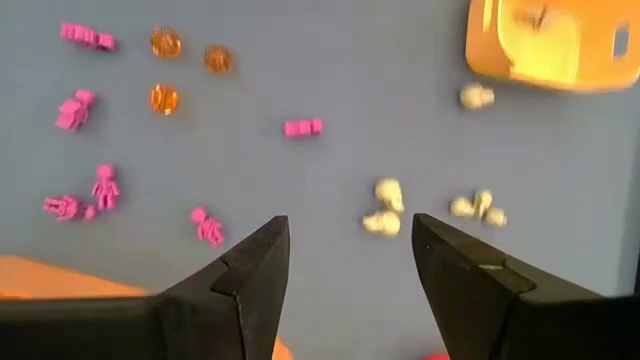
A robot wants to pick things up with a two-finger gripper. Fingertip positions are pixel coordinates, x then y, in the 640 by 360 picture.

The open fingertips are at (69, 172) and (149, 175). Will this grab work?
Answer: Yes

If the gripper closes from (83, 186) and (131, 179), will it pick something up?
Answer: Yes

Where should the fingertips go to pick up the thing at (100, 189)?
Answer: [[87, 181], [133, 186]]

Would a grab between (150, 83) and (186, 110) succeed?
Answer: Yes

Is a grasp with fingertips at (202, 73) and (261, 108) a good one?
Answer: No

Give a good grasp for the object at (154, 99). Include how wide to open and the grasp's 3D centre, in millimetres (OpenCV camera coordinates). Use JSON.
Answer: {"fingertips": [[145, 118], [186, 82]], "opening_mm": 45, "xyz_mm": [-126, -65, 268]}

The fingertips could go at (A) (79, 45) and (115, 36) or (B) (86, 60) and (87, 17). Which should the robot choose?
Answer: B

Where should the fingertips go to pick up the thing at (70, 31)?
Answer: [[90, 60], [96, 19]]

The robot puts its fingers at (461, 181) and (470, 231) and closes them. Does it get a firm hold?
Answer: Yes

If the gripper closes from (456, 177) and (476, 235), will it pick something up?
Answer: Yes

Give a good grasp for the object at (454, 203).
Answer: [[433, 216], [501, 195]]

